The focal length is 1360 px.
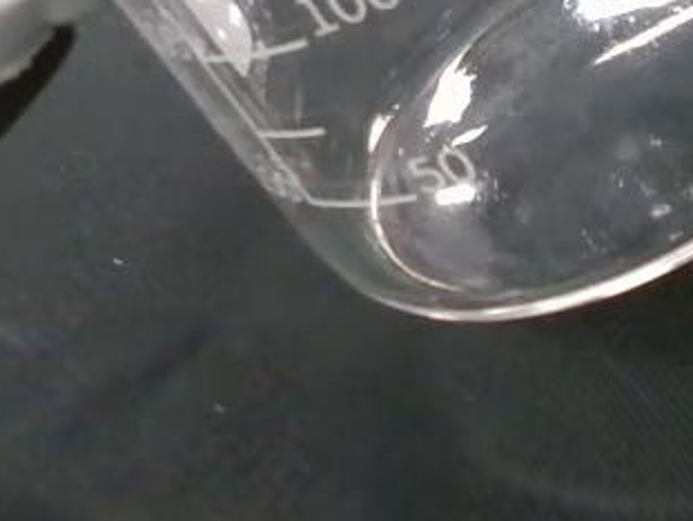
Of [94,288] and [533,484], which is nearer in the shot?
[533,484]

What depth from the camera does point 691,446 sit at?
13.2cm

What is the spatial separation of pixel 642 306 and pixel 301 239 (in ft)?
0.168

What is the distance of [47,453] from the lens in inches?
6.83

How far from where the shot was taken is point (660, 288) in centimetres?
14.7

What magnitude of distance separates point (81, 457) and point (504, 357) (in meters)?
0.056

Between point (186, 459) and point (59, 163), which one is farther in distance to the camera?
point (59, 163)

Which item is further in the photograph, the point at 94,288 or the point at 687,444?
the point at 94,288

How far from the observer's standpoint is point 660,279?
0.485 feet

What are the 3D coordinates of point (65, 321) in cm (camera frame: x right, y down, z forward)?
(-4.0, 0.9, 19.1)

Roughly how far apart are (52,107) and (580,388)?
0.418 ft

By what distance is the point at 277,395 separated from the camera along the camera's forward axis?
162 mm

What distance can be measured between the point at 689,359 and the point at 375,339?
1.51 inches

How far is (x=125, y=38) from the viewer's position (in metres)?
0.241

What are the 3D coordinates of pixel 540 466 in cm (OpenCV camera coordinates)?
(2.0, 2.1, 13.8)

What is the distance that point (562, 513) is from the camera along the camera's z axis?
0.133 m

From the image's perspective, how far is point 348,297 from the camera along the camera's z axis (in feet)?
0.553
